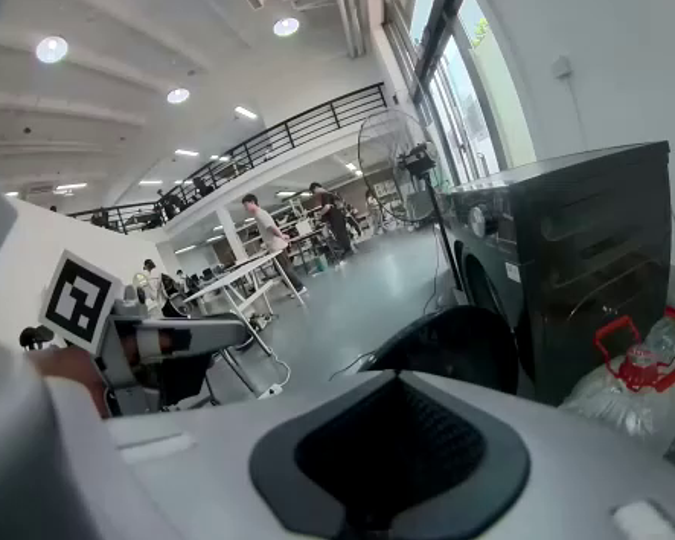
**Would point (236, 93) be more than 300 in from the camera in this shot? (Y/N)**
N

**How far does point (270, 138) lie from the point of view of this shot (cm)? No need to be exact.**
497 cm

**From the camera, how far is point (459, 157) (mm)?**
2785 mm

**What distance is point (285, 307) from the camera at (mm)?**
3222 mm

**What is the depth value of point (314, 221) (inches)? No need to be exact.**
185 in

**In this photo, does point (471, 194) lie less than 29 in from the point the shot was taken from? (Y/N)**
Y

